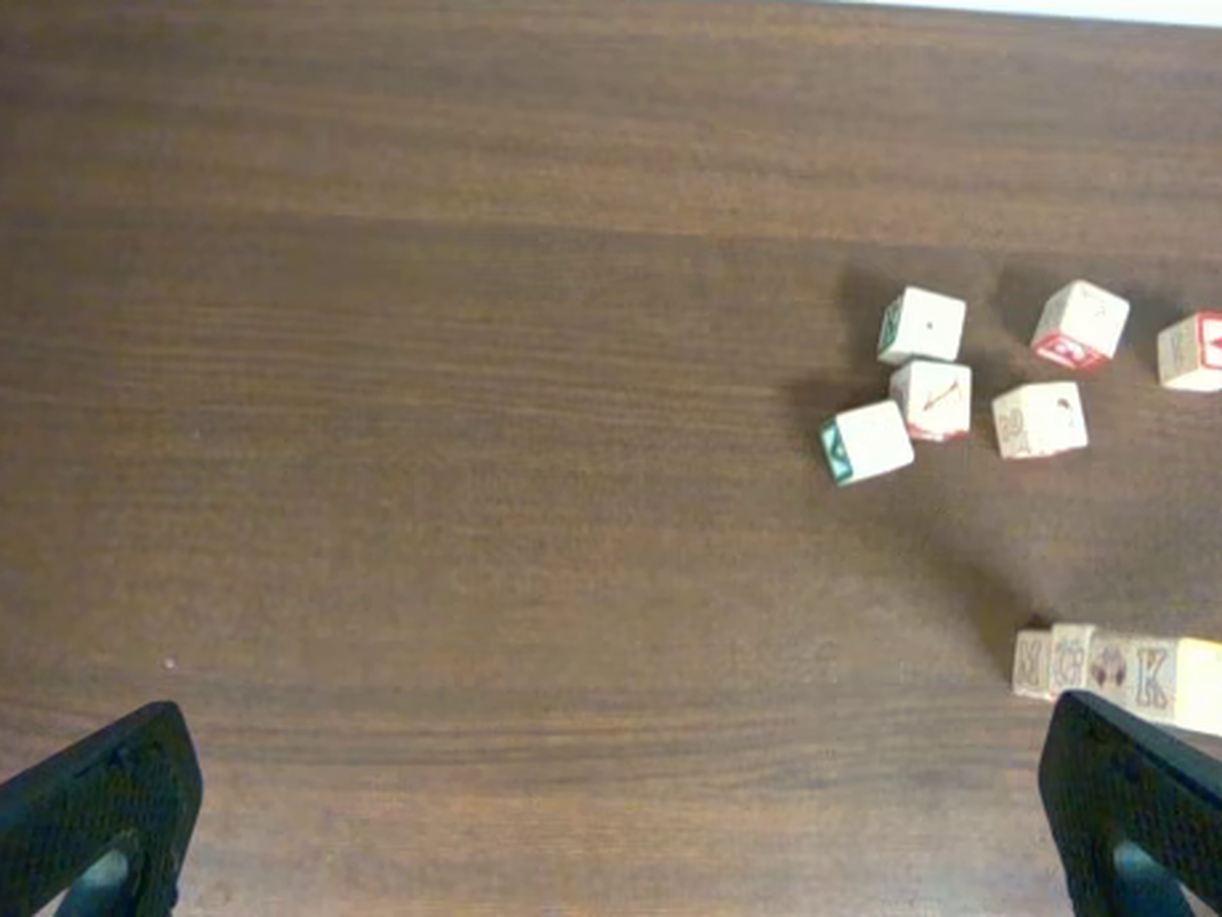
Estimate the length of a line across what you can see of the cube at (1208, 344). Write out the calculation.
Real size ≈ 4.2 cm
Edges: (1208, 312), (1208, 392)
Size in pixels = 392 − 312 = 80 px
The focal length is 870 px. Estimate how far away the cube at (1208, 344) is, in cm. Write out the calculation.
Depth = focal length × real size / size in pixels = 870 × 4.2 / 80 = 45.7 cm
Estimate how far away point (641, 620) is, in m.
0.412
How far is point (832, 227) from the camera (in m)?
0.462
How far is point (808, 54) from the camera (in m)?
0.483
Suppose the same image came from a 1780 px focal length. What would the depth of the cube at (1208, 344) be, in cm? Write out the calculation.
Depth = focal length × real size / size in pixels = 1780 × 4.2 / 80 = 93.5 cm
